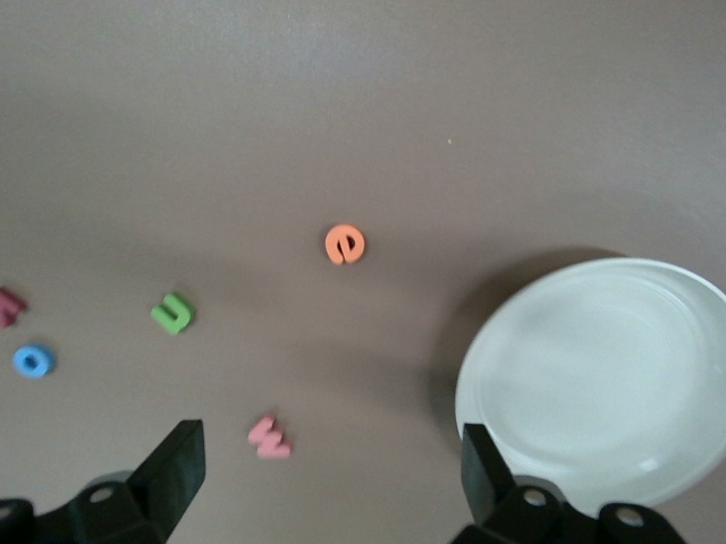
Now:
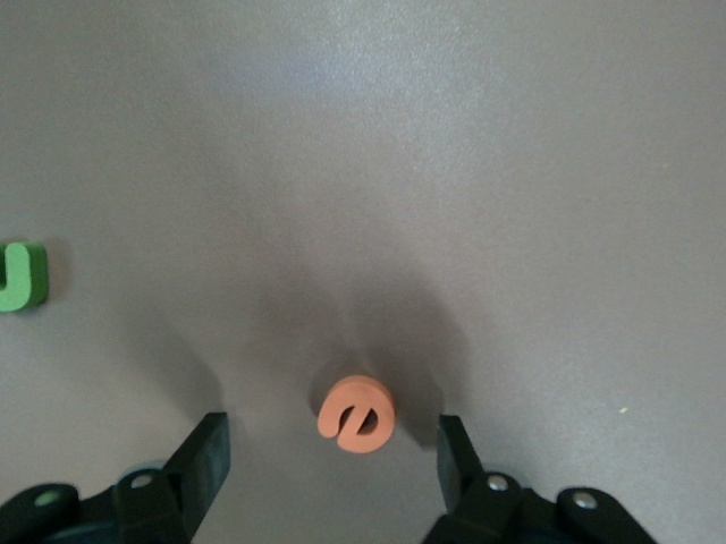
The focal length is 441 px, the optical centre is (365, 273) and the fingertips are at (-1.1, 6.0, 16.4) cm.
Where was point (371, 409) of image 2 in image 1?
[347, 237]
